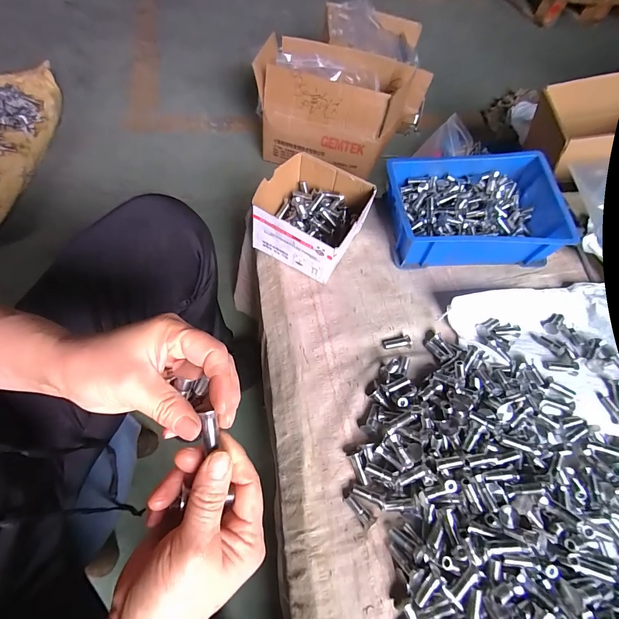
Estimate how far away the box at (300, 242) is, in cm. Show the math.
Endpoints: (332, 165), (281, 262)
Physical size ≈ 16.4 cm
Apparent size = √((332 − 281)² + (262 − 165)²) = 110 px
Focal length ≈ 340 px
Depth = focal length × physical size ÷ apparent size = 340 × 16.4 ÷ 110 = 50.7 cm
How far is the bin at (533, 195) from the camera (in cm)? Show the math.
Endpoints: (390, 218), (569, 208)
Physical size ≈ 28.5 cm
Apparent size = √((569 − 390)² + (218 − 208)²) = 179 px
Depth = focal length × physical size ÷ apparent size = 340 × 28.5 ÷ 179 = 54.1 cm
